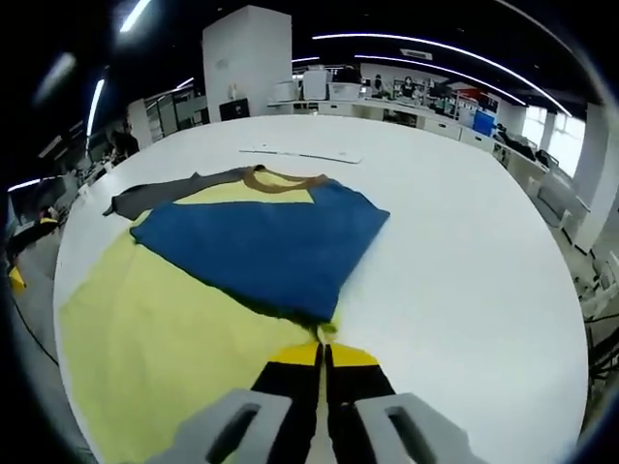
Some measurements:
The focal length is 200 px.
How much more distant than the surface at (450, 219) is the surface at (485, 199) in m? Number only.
0.048
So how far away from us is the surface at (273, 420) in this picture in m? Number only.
0.042
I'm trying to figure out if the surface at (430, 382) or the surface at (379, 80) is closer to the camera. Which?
surface at (430, 382)
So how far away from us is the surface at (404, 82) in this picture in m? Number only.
4.041
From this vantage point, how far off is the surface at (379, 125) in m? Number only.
0.691
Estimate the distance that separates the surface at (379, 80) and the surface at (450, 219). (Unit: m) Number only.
6.522
